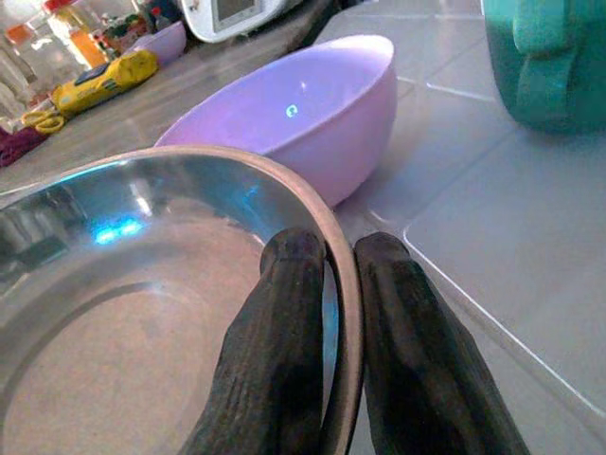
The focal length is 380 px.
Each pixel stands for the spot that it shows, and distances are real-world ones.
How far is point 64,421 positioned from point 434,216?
158mm

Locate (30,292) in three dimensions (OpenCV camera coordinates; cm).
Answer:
(-12.2, 3.1, 17.1)

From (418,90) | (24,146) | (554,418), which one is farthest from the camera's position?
(24,146)

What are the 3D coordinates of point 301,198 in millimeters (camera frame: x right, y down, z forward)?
(-1, -7, 112)

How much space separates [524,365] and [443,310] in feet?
0.210

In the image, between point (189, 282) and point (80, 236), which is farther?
point (80, 236)

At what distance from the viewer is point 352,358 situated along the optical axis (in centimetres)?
7.3

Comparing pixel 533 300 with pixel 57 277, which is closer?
pixel 533 300

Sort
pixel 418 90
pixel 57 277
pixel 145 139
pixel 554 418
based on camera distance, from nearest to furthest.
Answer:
pixel 554 418, pixel 57 277, pixel 418 90, pixel 145 139

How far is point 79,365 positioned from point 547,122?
0.212m

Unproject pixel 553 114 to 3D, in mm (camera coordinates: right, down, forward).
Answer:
(101, -44, 157)

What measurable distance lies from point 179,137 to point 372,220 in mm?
119

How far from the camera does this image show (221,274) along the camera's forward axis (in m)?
0.146

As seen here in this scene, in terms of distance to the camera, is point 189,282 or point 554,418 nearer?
point 554,418

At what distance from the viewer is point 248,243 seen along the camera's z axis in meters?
0.149

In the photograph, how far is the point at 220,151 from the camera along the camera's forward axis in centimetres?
14.1

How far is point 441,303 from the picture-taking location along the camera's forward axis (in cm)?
6.7

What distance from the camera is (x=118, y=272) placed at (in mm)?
171

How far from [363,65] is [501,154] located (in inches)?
3.35

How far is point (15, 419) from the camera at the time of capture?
0.131 meters

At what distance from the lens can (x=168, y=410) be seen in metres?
0.118

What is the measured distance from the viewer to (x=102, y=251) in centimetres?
17.9

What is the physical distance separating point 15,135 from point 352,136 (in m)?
0.910
